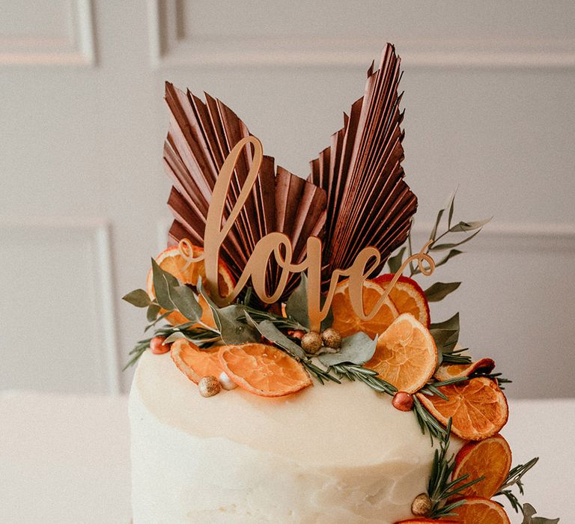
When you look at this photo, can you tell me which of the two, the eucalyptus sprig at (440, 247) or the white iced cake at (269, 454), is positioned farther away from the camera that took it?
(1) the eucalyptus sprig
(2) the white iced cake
1
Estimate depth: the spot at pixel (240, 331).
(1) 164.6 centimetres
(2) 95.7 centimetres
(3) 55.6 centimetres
3
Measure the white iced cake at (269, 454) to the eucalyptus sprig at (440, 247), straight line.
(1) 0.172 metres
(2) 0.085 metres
1
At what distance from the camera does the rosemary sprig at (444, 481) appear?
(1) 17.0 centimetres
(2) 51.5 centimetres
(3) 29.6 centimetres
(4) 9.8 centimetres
2
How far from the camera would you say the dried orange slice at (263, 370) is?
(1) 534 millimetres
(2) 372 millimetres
1
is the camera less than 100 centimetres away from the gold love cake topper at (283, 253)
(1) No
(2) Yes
2
